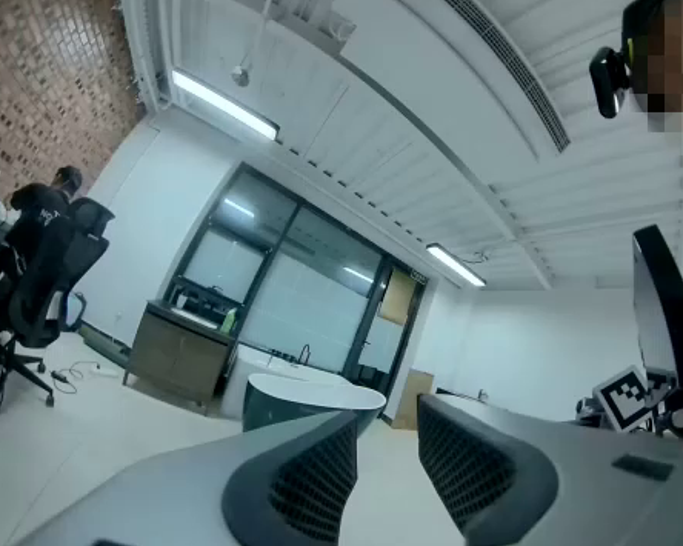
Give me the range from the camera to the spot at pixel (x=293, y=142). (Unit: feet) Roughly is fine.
Looks like 9 ft.

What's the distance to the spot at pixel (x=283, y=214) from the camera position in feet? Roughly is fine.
10 ft from the camera.

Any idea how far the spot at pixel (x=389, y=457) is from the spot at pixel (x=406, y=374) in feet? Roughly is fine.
The distance is about 5 ft.

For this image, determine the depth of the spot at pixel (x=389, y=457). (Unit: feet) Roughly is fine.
Somewhere near 7 ft.

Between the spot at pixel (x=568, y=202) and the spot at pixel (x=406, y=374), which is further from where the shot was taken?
I think the spot at pixel (x=406, y=374).

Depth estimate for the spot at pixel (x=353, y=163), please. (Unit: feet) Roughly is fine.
8 ft or so.

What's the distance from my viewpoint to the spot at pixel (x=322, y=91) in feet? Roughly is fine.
Its depth is about 6 ft.

